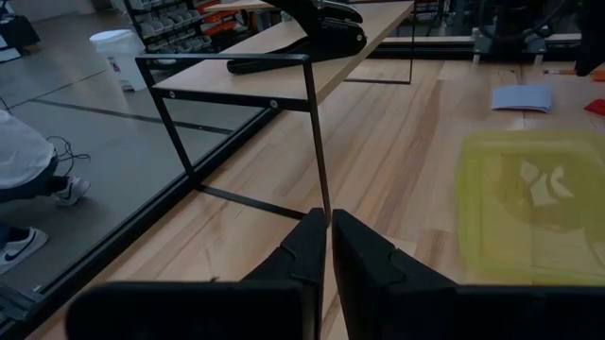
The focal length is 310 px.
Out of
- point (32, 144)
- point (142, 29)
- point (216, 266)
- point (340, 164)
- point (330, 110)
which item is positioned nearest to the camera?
point (216, 266)

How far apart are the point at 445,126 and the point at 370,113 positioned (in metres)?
0.126

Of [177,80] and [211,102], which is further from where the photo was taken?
[177,80]

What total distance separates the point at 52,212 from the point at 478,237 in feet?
6.584

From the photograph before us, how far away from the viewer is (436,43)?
2.363 feet

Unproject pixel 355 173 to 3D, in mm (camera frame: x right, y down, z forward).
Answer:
(68, 1, 410)

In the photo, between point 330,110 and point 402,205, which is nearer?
point 402,205

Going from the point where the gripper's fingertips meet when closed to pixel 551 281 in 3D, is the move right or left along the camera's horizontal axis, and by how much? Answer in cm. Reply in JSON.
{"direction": "right", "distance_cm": 19.8}

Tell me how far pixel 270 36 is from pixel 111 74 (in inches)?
145.48

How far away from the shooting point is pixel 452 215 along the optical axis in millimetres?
328

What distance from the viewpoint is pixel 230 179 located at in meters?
0.437

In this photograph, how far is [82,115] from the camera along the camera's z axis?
265.8 cm

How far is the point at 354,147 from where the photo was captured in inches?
18.02

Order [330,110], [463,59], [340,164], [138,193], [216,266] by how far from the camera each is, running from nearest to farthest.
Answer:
[216,266]
[340,164]
[330,110]
[463,59]
[138,193]

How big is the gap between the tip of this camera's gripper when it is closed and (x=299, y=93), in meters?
0.174

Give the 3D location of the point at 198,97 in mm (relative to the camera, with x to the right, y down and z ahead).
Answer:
(-107, -76, 308)

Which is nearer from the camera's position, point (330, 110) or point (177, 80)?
point (177, 80)

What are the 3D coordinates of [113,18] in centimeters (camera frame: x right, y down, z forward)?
(-237.9, -192.3, 377.1)

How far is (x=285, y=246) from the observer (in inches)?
2.94

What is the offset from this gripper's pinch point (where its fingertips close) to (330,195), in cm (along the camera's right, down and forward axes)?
(2.1, 1.0, 27.1)

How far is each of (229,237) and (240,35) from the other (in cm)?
341.9

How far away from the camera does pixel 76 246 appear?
4.512 feet

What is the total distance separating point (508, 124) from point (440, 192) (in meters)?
0.190

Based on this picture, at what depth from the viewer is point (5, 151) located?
3.407 feet

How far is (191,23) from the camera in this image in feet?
10.110

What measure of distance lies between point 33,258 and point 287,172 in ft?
5.094

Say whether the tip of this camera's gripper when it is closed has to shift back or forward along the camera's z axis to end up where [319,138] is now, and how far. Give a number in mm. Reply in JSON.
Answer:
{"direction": "forward", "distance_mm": 165}
